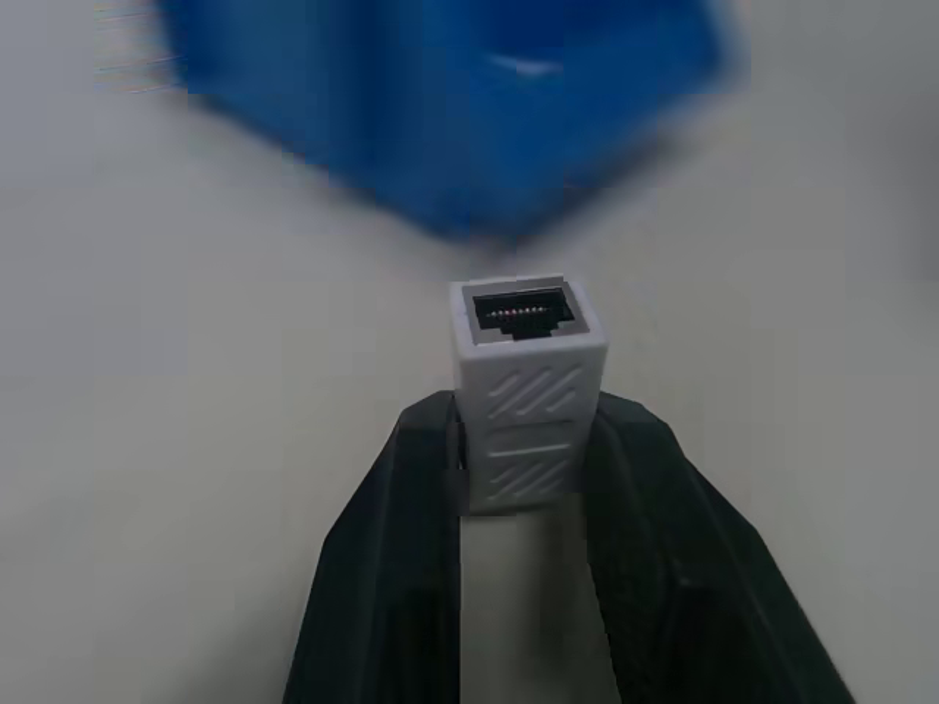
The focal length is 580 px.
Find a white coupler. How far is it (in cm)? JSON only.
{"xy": [527, 367], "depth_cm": 7.8}
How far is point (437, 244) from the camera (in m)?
0.153
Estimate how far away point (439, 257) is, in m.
0.149
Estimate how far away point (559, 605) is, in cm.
9.0
